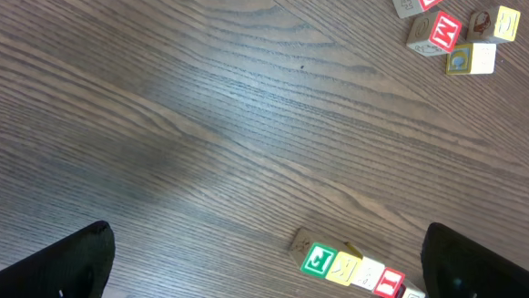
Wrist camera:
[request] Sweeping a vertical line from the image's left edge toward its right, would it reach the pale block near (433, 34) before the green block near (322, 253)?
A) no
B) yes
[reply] A) no
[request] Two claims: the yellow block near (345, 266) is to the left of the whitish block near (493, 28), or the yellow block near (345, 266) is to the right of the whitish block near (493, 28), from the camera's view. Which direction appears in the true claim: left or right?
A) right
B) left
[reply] B) left
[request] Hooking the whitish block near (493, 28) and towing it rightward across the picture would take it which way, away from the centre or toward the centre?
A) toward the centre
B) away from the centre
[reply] B) away from the centre
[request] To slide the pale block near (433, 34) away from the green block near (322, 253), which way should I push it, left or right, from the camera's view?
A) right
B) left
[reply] A) right
